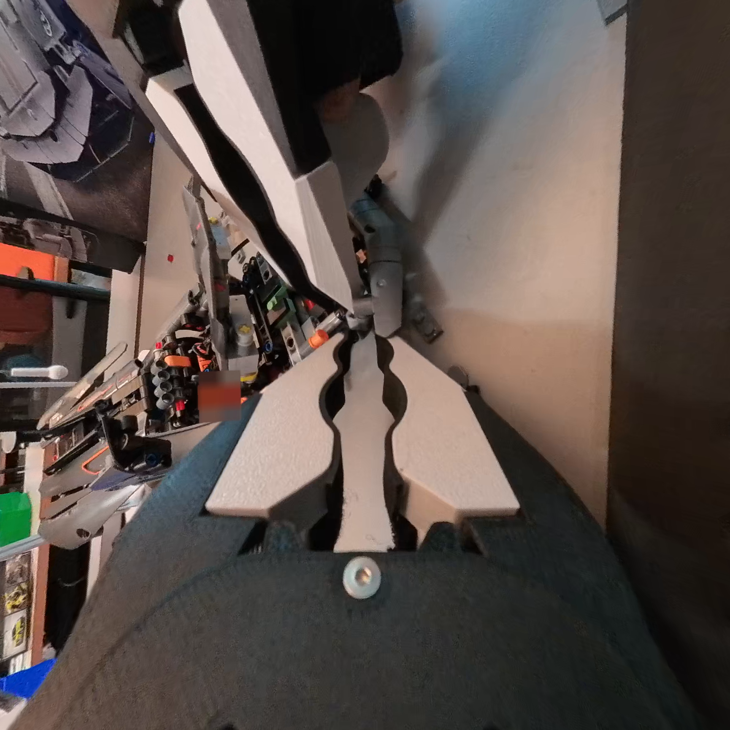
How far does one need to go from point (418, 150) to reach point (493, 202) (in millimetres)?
54

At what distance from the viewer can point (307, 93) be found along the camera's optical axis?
84 mm

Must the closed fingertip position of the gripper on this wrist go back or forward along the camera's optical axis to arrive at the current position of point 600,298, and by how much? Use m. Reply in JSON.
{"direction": "back", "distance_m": 0.047}

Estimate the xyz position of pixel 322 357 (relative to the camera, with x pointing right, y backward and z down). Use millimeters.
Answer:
(-15, -111, -3)

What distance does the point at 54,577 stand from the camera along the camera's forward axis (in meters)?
1.286

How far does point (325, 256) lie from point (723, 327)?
11.3 cm

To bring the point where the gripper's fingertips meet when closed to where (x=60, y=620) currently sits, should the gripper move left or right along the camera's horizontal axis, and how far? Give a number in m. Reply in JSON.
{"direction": "left", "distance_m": 1.288}

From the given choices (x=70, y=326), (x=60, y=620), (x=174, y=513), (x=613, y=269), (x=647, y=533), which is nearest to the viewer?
(x=174, y=513)

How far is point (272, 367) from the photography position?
179 millimetres

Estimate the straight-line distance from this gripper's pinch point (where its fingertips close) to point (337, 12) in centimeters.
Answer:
10.5

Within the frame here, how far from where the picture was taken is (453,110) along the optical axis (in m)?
0.143

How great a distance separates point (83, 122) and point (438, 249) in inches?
19.23

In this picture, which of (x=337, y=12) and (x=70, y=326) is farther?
(x=70, y=326)

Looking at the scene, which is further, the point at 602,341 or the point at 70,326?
the point at 70,326

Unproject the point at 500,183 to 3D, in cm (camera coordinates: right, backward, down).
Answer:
(5.7, -12.7, -7.5)

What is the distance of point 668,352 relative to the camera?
8.1 cm

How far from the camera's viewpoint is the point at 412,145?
0.512 ft

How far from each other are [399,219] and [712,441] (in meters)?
0.143

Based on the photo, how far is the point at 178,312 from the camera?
21.4cm

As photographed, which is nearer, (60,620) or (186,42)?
(186,42)

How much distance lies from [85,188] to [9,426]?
95.3 centimetres

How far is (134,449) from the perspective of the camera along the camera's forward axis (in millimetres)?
138

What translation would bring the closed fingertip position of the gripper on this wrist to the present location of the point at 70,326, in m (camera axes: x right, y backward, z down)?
(-0.979, -0.867, -0.114)

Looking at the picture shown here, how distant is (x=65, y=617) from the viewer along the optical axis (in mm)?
1304

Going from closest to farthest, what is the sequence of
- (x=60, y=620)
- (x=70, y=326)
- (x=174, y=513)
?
(x=174, y=513) < (x=70, y=326) < (x=60, y=620)

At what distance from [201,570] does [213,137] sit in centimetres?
13.1

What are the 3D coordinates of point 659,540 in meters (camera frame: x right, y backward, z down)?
(0.077, -0.080, 0.046)
